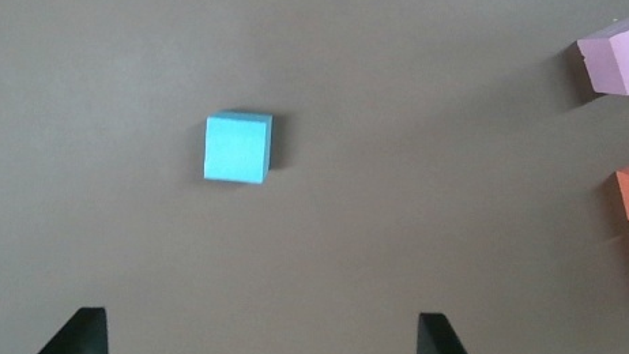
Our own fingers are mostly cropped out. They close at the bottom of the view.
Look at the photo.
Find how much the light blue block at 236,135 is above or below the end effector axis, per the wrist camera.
Nudge it 1.4 in up.
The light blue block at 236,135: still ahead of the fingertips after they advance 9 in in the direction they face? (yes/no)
Yes.
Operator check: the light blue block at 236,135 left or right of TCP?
Left, no doubt.
